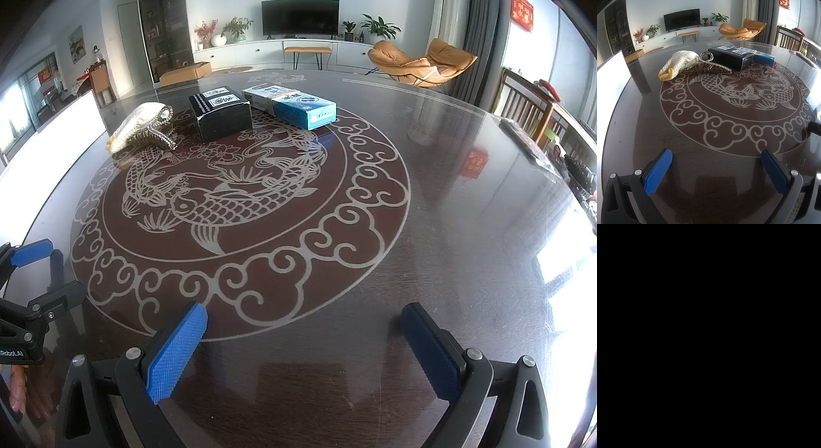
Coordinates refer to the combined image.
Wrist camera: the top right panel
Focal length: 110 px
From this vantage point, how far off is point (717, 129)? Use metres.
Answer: Somewhere near 0.129 m.
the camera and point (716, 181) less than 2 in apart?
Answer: no
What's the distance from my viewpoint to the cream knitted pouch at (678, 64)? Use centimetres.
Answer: It's roughly 19.4 cm from the lens.
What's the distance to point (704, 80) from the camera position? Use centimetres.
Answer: 19.6 cm from the camera.
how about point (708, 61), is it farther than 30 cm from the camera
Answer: no
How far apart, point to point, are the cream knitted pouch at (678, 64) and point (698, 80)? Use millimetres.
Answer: Just about 55 mm.
